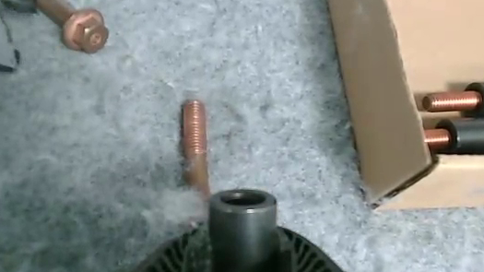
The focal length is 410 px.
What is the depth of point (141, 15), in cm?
19.7
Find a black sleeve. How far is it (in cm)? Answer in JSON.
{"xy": [242, 262], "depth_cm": 11.4}
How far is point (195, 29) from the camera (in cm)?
20.0
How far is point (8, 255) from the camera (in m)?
0.143
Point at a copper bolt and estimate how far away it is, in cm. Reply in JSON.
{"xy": [194, 152], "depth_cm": 16.9}
